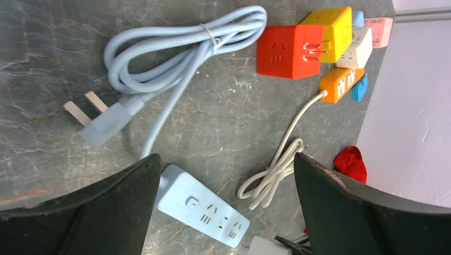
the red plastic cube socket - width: 0.079 m.
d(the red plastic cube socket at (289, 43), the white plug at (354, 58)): 0.243 m.
